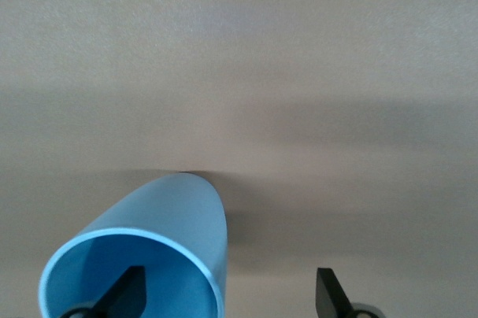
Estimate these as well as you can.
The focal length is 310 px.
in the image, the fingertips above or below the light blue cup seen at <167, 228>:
below
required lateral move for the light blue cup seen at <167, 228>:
left
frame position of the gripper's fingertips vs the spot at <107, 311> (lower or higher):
higher
